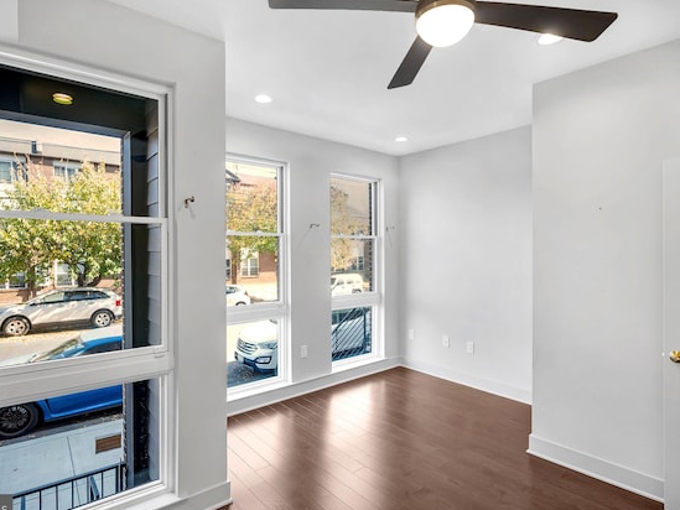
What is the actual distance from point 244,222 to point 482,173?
8.61 ft

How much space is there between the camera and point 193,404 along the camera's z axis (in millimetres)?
2199

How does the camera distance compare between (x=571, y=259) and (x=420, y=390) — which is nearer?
(x=571, y=259)

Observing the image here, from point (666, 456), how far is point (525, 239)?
2.12 metres

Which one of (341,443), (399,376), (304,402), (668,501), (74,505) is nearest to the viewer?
(74,505)

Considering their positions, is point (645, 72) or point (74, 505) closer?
point (74, 505)

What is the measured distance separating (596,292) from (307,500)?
232cm

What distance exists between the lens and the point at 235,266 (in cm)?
376

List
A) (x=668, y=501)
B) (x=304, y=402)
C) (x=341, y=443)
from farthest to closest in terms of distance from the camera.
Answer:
1. (x=304, y=402)
2. (x=341, y=443)
3. (x=668, y=501)

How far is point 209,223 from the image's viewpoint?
227 centimetres

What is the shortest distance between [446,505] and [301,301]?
7.61 ft

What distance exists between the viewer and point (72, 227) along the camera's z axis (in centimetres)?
197

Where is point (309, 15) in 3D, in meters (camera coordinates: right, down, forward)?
(-0.17, -1.27, 2.07)

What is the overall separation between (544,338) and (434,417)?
4.16ft

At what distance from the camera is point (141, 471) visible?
2183mm

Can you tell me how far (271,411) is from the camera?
369 centimetres

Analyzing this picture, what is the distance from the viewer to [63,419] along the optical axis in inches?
76.7

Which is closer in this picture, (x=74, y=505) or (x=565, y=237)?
(x=74, y=505)

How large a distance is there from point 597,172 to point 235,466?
10.5 ft

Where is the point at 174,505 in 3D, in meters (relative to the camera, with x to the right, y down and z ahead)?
(-0.92, 1.39, 2.10)

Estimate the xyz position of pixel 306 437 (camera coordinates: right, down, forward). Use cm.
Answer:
(-28, 150, 318)

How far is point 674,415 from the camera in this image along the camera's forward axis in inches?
91.6

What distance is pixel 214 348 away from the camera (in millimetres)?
2285
